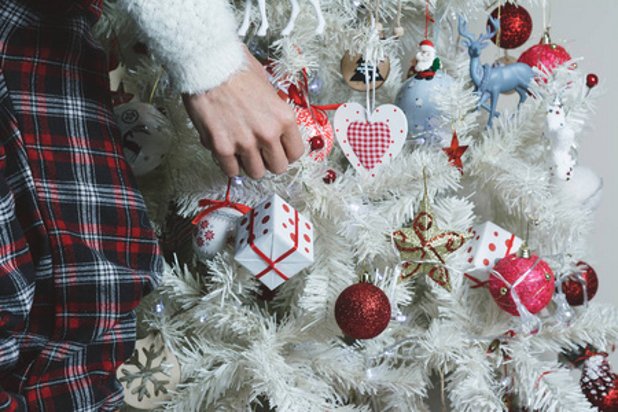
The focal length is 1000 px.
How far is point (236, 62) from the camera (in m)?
0.72
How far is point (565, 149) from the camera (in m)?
0.96
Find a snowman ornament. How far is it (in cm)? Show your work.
Position in the image: (559, 143)
Edges: (554, 99), (563, 180)
Size in pixels = sqrt((563 - 554)^2 + (180 - 99)^2) = 81 px
Real size: about 7.8 cm
Depth = focal length * real size / size in pixels = 1000 * 7.8 / 81 = 96.3 cm
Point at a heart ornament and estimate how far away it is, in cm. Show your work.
Position in the image: (370, 135)
Edges: (335, 132), (404, 138)
Size in pixels = sqrt((404 - 335)^2 + (138 - 132)^2) = 69 px
Real size: about 6.6 cm
Depth = focal length * real size / size in pixels = 1000 * 6.6 / 69 = 95.7 cm
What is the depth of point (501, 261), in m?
0.96
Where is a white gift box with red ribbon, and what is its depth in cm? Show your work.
Position in the image: (273, 242)
Edges: (271, 197), (276, 286)
Size in pixels = sqrt((276 - 271)^2 + (286 - 197)^2) = 89 px
Real size: about 7.8 cm
Depth = focal length * real size / size in pixels = 1000 * 7.8 / 89 = 87.6 cm
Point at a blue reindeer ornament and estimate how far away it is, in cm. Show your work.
Position in the image: (493, 74)
Edges: (462, 18), (519, 103)
Size in pixels = sqrt((519 - 462)^2 + (103 - 18)^2) = 102 px
Real size: about 10.2 cm
Depth = focal length * real size / size in pixels = 1000 * 10.2 / 102 = 100.0 cm
